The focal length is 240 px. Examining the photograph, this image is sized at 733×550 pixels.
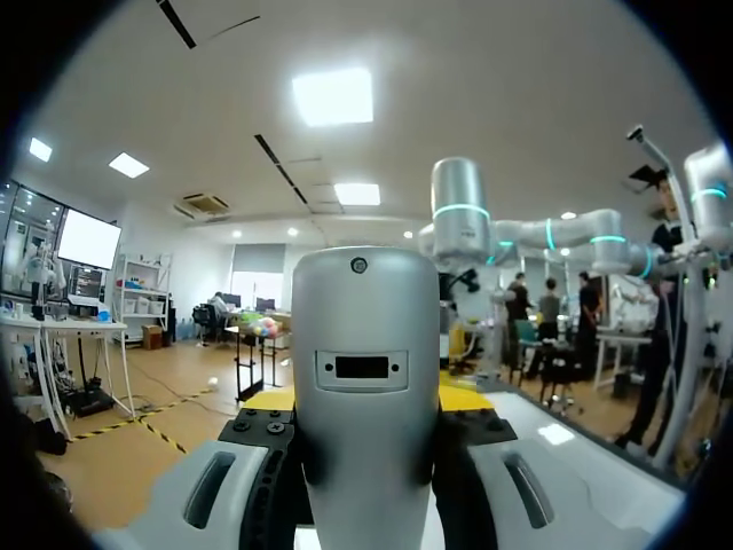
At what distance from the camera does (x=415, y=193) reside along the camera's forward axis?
322.0cm

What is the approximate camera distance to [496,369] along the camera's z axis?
2.14 m

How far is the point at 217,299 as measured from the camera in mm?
4415

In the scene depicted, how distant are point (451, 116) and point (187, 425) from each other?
336.0 cm

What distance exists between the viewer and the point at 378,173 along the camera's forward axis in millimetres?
2789

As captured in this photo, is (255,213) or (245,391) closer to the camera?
(245,391)

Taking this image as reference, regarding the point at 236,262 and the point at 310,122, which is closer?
the point at 310,122

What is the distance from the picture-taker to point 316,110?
1.58 m

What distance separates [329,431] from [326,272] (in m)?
0.05

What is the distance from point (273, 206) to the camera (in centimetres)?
371.9

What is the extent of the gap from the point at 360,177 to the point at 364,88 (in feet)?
4.95

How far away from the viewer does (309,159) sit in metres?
2.46

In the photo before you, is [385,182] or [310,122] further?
[385,182]

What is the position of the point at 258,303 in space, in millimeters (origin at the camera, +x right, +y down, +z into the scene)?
(-2563, 433, 5020)

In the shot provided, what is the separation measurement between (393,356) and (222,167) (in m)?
3.32

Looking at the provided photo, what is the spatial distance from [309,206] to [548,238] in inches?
146.09

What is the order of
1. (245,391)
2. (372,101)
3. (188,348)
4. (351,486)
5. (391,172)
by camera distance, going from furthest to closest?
1. (188,348)
2. (391,172)
3. (245,391)
4. (372,101)
5. (351,486)

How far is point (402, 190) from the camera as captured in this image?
318.5 cm

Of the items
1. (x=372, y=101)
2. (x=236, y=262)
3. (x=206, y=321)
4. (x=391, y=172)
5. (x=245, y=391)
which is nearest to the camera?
(x=372, y=101)

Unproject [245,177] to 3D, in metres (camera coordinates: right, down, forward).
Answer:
(-1.679, -1.415, 2.676)

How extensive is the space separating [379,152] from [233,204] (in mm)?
2713

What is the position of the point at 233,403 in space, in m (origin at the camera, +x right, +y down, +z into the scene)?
(-1.357, 1.170, 1.870)

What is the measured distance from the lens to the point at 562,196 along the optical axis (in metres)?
2.52
